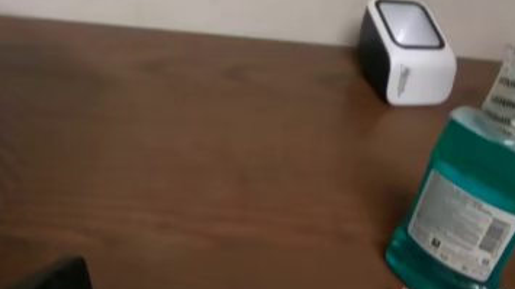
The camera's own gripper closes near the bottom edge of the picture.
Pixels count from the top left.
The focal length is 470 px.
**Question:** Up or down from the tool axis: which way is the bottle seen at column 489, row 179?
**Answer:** down

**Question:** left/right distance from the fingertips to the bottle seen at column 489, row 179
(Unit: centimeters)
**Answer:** right: 10

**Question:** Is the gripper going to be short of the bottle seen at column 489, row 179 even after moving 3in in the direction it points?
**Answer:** Yes.

